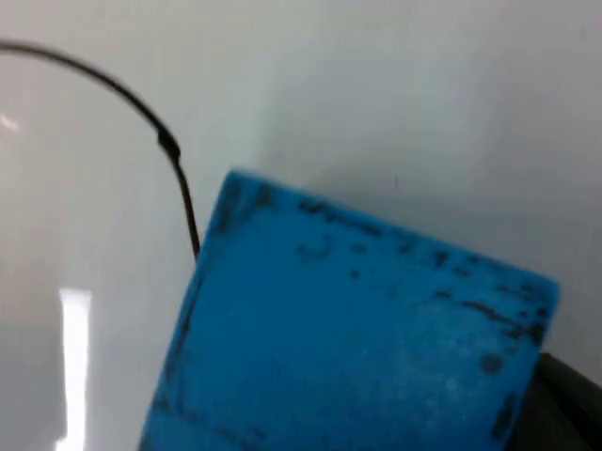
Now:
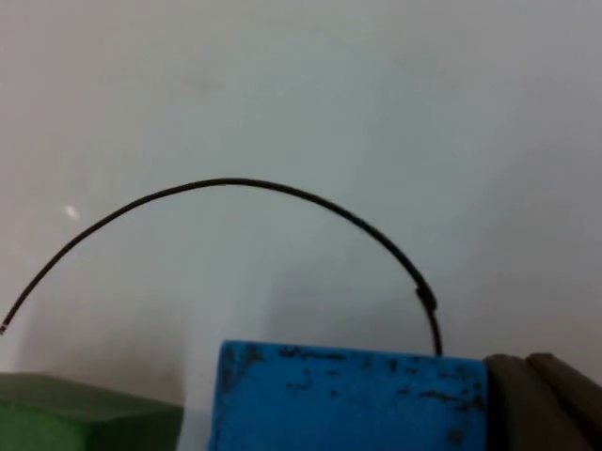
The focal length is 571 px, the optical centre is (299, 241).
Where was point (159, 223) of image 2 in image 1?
out of view
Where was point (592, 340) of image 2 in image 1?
[346, 159]
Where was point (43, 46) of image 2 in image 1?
out of view
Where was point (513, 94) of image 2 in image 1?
out of view
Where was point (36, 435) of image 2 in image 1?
out of view
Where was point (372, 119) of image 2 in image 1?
out of view
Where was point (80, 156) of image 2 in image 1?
out of view
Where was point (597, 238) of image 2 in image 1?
[344, 40]
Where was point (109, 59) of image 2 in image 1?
out of view
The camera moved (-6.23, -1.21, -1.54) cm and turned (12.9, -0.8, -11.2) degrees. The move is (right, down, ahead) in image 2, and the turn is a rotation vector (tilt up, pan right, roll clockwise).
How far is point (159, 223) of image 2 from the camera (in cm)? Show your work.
Match in image 1: out of view, so can't triangulate
Estimated depth ≈ 18.4 cm
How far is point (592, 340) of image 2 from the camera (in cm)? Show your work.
Match in image 1: (346, 159)
Lens distortion: small
Corrected for the turn = (346, 159) rotated by (-12.9, 0.8, 11.2) degrees = (356, 299)
Parallax in x = 356 − 592 = -236 px
Pixels from centre = 356 − 299 = 57 px
Depth = (focal length × move right − pixels from centre × move ahead) ÷ parallax = (571 × (-6.23) − 57 × (-1.54)) ÷ (-236) = (-3557.33 − (-87.78)) ÷ (-236) = -3469.55 ÷ (-236) = 14.7 cm
